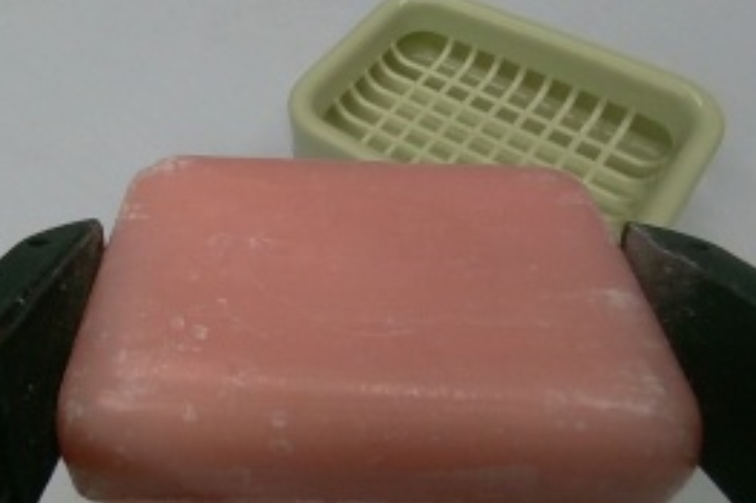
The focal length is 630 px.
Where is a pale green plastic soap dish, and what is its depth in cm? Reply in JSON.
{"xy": [452, 84], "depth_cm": 22.7}
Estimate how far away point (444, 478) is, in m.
0.068
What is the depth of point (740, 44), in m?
0.245
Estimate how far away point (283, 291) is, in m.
0.078
